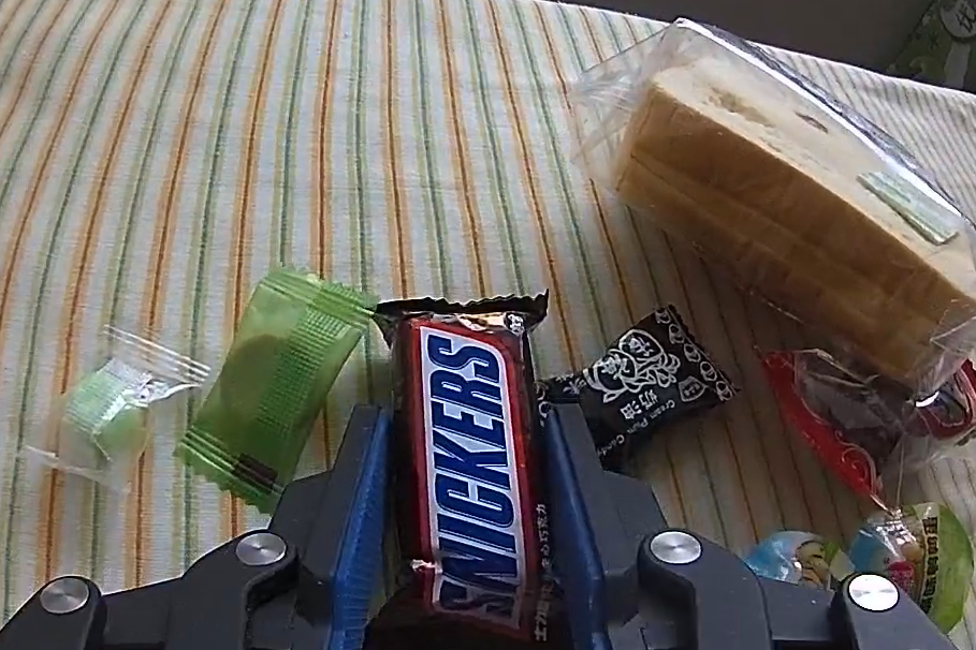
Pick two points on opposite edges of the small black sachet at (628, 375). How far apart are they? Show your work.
True size ≈ 2.2 cm
Edge pixels: (609, 345), (662, 426)
Apparent size = √((662 − 609)² + (426 − 345)²) = 97 px
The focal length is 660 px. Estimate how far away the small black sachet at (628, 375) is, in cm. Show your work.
Depth = focal length × true size ÷ apparent size = 660 × 2.2 ÷ 97 = 15.0 cm
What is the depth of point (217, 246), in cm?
14.7
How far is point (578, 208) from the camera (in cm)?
18.1
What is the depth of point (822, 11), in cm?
69.8
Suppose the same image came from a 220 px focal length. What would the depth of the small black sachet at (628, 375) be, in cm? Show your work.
Depth = focal length × true size ÷ apparent size = 220 × 2.2 ÷ 97 = 5.0 cm
